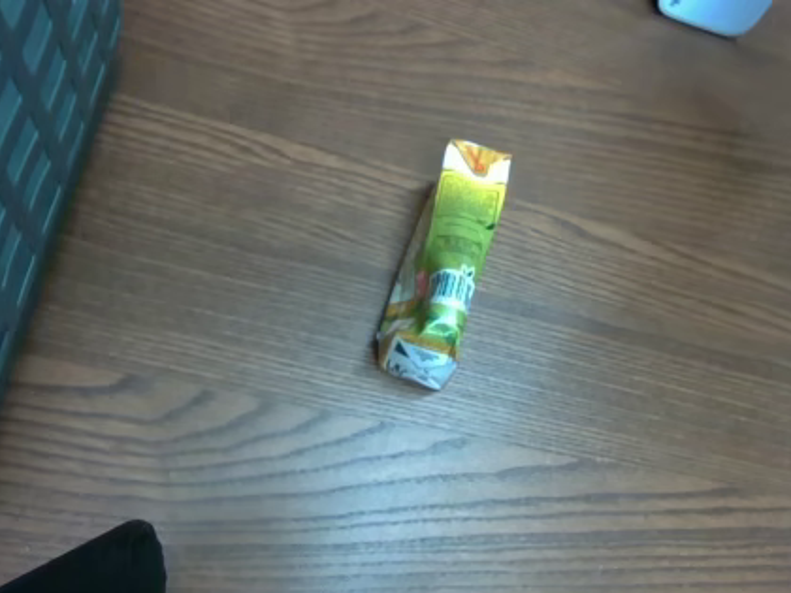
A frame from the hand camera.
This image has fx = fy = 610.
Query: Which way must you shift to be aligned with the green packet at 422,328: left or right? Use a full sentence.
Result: From the hand's current position, the green packet at 422,328 is to the left.
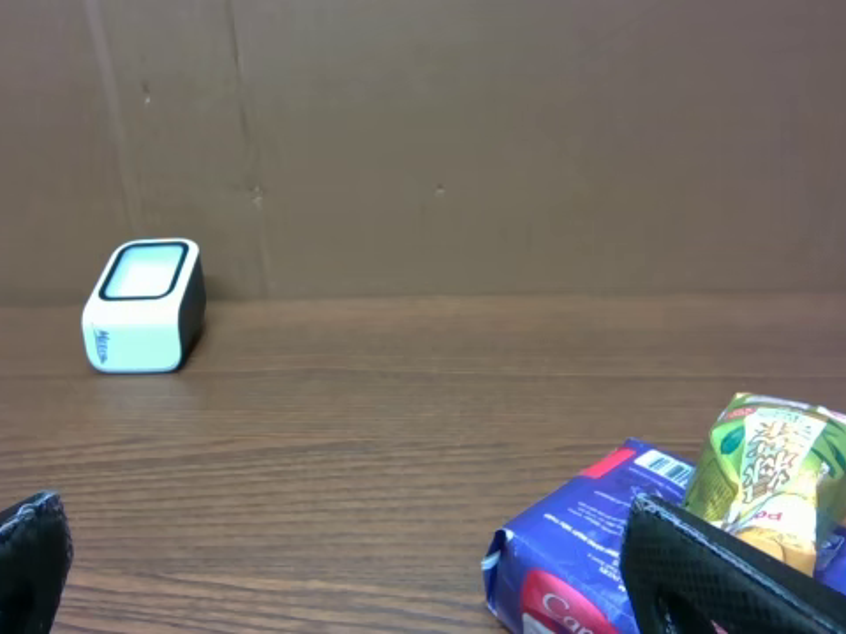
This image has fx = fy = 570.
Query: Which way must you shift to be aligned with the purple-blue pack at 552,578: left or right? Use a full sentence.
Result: From the hand's current position, the purple-blue pack at 552,578 is to the right.
